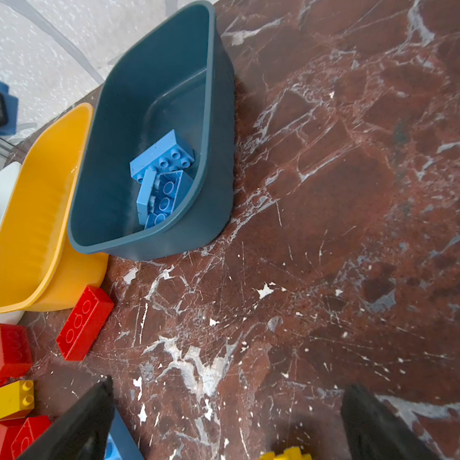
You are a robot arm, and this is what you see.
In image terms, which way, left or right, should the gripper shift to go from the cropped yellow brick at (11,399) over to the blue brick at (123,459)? Right
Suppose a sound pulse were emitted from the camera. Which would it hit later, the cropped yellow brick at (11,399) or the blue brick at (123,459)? The cropped yellow brick
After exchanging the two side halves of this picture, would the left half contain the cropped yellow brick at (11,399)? No
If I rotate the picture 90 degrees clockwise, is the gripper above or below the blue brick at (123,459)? Below
